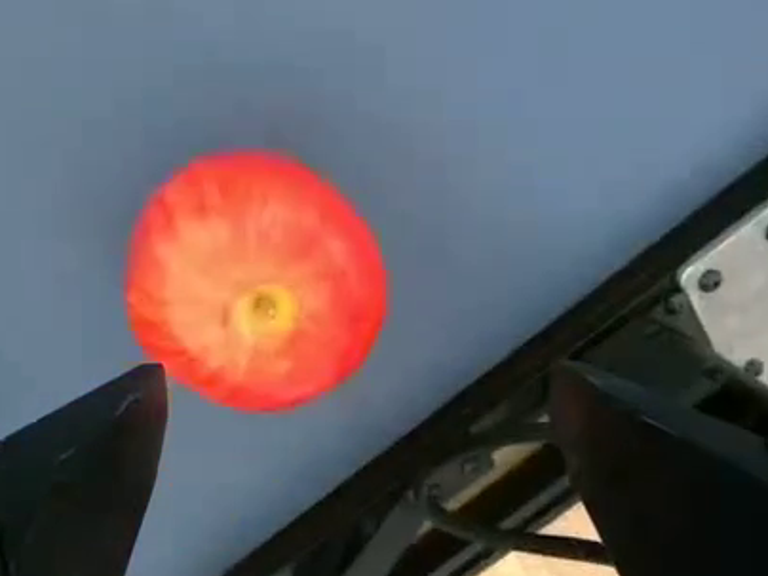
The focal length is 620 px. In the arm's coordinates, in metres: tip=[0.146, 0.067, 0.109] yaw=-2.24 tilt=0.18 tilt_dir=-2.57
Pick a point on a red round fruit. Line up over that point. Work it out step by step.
Red round fruit: pixel (255, 278)
Where the gripper would land: (305, 280)
Offset right in the image: about -0.013 m
Offset up in the image: about 0.001 m
Image right, in the arm's axes = (cos(yaw), sin(yaw)) = (cos(-2.24), sin(-2.24)) = (-0.620, -0.784)
Image up, in the arm's axes = (-sin(yaw), cos(yaw)) = (0.784, -0.620)
Move = offset right * image right + offset up * image up = -0.013 * (-0.620, -0.784) + 0.001 * (0.784, -0.620) = (0.009, 0.010) m
Target = tip + move = (0.146, 0.067) + (0.009, 0.010) = (0.155, 0.077) m
Length of the move = sqrt(0.009^2 + 0.010^2) = 0.013 m
Lined up before the move (within 0.02 m)? 0.013 < 0.02, so yes
